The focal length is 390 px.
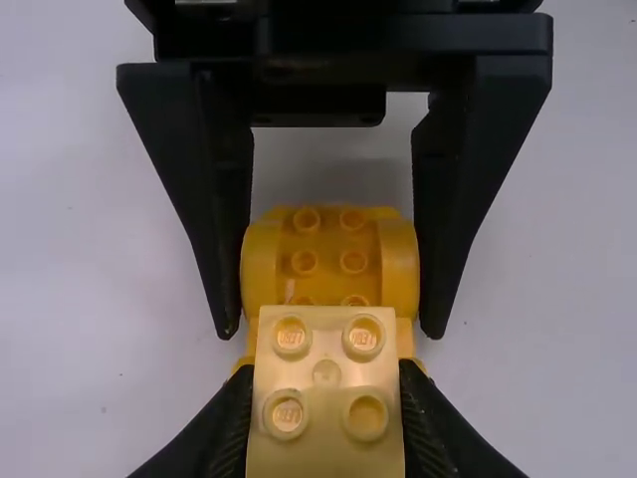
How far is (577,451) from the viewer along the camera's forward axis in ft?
0.390

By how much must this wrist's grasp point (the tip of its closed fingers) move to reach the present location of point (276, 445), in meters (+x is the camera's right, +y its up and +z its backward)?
(-0.011, -0.006, 0.017)

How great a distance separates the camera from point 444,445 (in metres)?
0.058

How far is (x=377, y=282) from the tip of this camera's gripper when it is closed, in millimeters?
36

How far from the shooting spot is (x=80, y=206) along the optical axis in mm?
172

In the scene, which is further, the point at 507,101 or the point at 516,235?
the point at 516,235

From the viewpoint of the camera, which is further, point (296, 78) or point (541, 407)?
point (541, 407)

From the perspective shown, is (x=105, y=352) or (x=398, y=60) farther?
(x=105, y=352)

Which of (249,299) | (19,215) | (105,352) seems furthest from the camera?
(19,215)

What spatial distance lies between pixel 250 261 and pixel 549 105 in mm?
166

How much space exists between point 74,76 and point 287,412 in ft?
0.749

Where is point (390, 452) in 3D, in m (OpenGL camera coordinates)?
(0.013, -0.042, -0.077)

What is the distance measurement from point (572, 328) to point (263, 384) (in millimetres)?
114

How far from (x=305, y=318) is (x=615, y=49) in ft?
0.749

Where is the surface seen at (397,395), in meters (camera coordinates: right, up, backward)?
(0.015, -0.033, -0.082)

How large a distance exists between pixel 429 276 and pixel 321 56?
0.217ft

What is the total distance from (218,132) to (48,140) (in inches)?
5.72

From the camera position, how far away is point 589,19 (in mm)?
217

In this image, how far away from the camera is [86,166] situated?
0.183 metres

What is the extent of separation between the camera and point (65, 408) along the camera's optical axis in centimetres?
13.2

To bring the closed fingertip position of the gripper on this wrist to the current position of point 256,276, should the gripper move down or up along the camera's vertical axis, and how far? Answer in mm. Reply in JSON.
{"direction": "up", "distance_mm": 24}

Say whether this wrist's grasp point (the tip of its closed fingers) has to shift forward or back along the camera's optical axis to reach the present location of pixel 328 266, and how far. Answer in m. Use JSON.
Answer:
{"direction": "forward", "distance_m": 0.027}

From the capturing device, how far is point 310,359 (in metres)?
0.086

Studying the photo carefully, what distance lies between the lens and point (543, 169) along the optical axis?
16.9 centimetres

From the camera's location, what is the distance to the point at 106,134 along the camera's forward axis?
0.192 meters

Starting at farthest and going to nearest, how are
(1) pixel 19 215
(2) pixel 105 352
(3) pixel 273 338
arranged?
(1) pixel 19 215
(2) pixel 105 352
(3) pixel 273 338

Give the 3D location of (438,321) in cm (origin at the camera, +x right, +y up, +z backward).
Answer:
(3.4, -2.4, -11.7)
